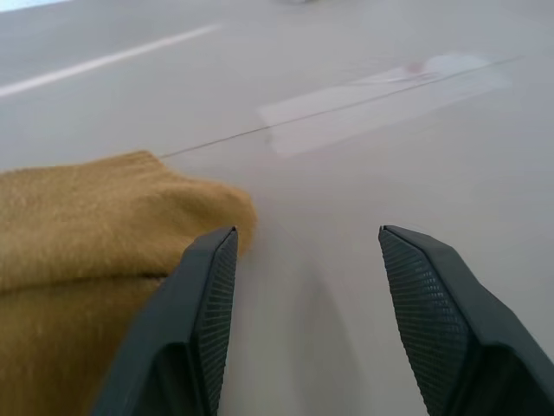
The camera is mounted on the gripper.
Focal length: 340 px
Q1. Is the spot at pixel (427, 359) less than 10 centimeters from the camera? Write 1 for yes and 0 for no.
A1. 1

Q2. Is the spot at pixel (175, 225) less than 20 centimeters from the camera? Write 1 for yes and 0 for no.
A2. 1

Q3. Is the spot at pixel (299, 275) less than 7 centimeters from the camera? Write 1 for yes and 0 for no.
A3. 0

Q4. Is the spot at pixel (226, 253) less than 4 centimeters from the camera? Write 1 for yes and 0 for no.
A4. 0

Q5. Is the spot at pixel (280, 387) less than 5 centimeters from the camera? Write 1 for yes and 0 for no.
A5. 0

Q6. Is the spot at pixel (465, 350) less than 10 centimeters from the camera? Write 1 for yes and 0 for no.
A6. 1

